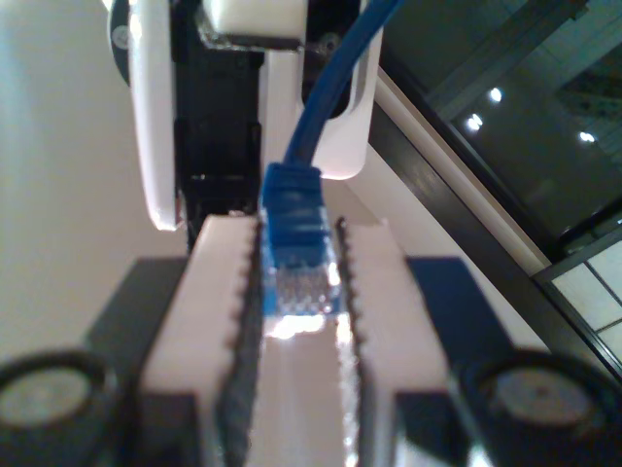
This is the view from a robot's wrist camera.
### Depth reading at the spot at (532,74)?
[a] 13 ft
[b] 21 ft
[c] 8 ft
c

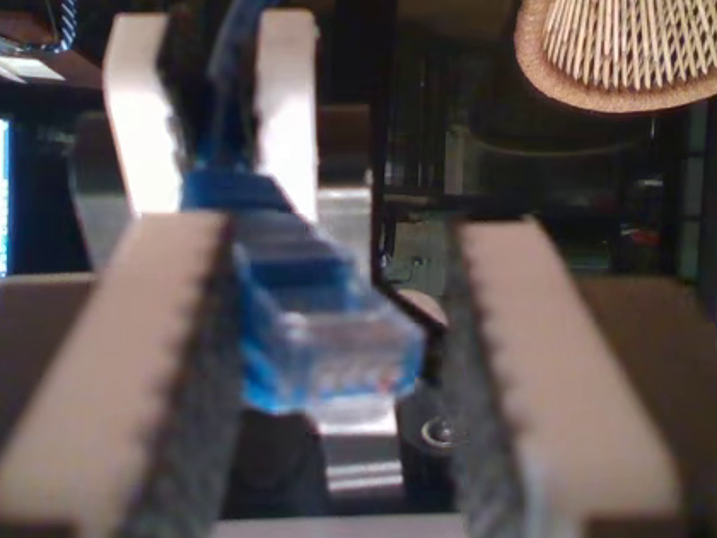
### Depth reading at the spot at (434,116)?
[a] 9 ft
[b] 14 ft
a

